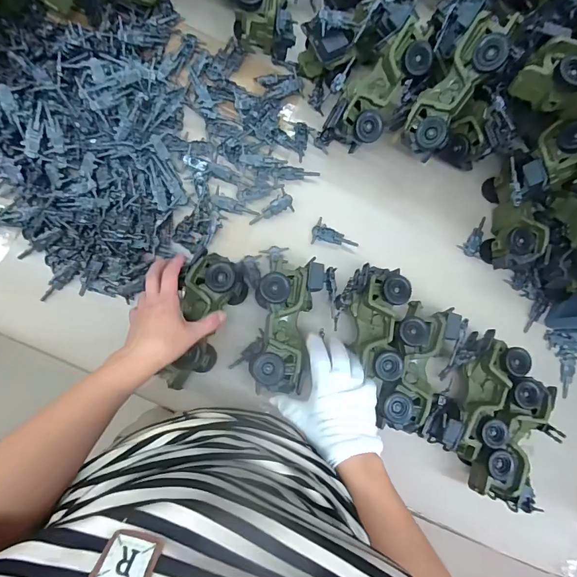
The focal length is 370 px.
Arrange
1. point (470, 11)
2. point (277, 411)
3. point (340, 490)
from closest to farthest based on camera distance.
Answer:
1. point (340, 490)
2. point (277, 411)
3. point (470, 11)

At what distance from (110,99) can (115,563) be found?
616 millimetres

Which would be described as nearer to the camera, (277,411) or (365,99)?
(277,411)

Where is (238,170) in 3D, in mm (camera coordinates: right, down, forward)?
(-81, -190, 614)

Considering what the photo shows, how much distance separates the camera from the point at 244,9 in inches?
23.85

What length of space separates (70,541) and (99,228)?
0.467 m

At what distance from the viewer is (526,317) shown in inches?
25.76

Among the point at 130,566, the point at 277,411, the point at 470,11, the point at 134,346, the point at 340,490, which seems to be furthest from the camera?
the point at 470,11

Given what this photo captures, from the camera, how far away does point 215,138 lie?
62.9 centimetres

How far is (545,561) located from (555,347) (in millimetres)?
376

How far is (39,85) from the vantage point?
21.89 inches

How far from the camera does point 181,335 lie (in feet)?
1.450

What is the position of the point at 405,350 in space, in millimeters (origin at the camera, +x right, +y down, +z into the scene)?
(178, 95, 557)

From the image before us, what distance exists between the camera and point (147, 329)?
428 millimetres

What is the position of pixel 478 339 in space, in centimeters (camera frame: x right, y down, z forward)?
(31.4, 8.5, 60.5)

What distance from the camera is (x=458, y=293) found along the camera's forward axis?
2.086 ft

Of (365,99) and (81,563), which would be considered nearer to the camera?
(81,563)

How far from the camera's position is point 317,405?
17.62 inches

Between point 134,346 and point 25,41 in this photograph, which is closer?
point 134,346

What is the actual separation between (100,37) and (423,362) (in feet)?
2.331

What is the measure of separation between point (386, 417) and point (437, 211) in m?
0.370

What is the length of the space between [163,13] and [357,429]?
2.350 feet

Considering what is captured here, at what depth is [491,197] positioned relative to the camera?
666 millimetres
